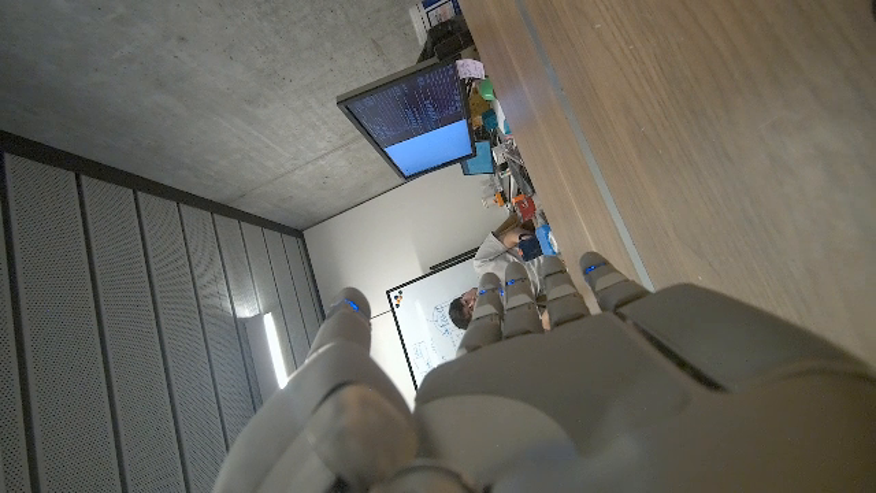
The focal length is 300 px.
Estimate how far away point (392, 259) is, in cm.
252.3
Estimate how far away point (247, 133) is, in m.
1.467
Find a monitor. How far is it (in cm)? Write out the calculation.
Location: (405, 110)
Opposite edges: (367, 138), (467, 103)
Apparent size = √((467 - 367)² + (138 - 103)²) = 106 px
True size ≈ 36.1 cm
Distance from the camera = focal length · true size / apparent size = 300 · 36.1 / 106 = 102.2 cm
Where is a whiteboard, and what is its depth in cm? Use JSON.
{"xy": [430, 334], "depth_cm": 206.9}
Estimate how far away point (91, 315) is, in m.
1.124
